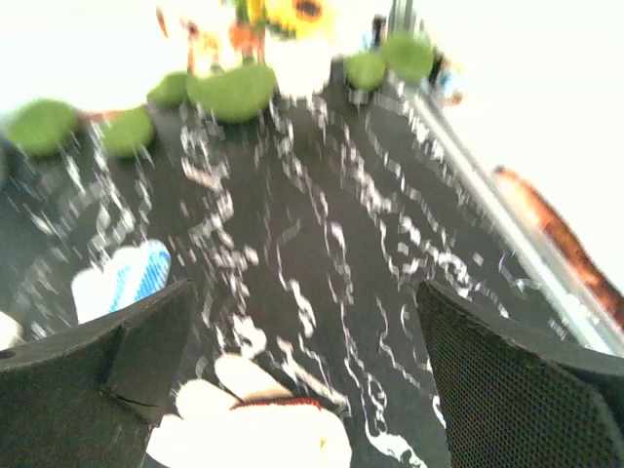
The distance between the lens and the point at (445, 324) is 0.12 metres.
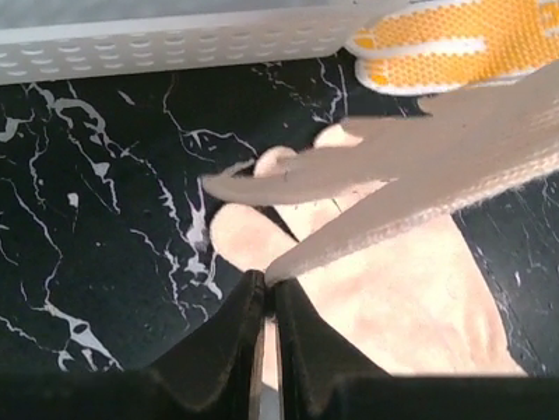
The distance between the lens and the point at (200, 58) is 0.27 metres.
